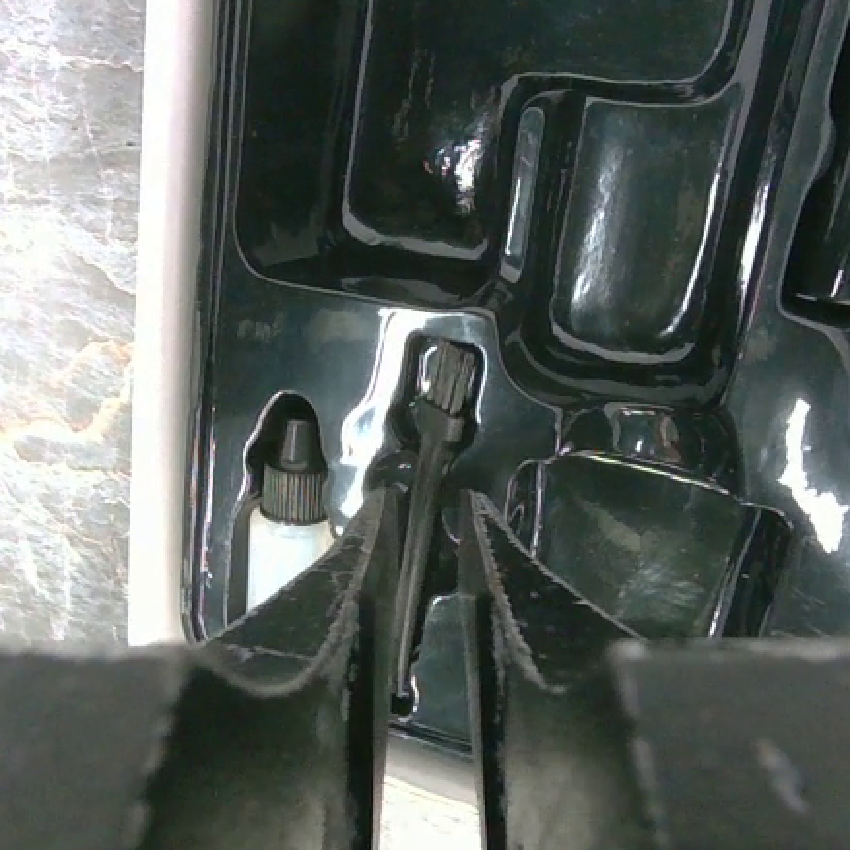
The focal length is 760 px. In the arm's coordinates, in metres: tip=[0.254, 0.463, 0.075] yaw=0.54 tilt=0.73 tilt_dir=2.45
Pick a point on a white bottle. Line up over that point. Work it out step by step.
White bottle: at (290, 528)
Where the gripper would land: (438, 498)
Offset right in the picture ~ -0.034 m
Offset up in the picture ~ -0.010 m
Picture right, in the arm's axes = (cos(yaw), sin(yaw)) = (cos(0.54), sin(0.54)) = (0.858, 0.514)
Picture up, in the arm's axes = (-sin(yaw), cos(yaw)) = (-0.514, 0.858)
Move = offset right * picture right + offset up * picture up = -0.034 * (0.858, 0.514) + (-0.010) * (-0.514, 0.858) = (-0.024, -0.026) m
Goal = tip + move = (0.254, 0.463) + (-0.024, -0.026) = (0.230, 0.437) m
Distance to move = sqrt((-0.024)**2 + (-0.026)**2) = 0.035 m
Lined up before the move (within 0.02 m)? 0.035 >= 0.02, so no
